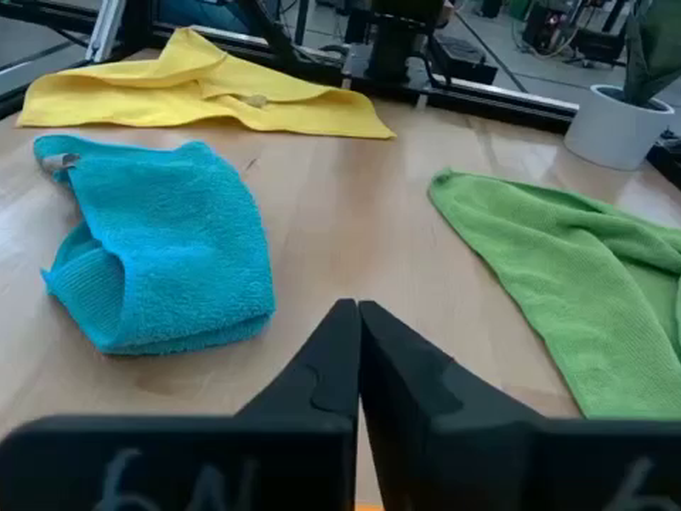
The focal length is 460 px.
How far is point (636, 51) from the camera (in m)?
0.499
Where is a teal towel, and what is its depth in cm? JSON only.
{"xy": [159, 276], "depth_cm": 21.4}
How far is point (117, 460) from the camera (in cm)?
3.5
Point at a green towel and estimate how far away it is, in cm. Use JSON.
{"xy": [636, 291], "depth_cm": 31.7}
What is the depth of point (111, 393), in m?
0.207
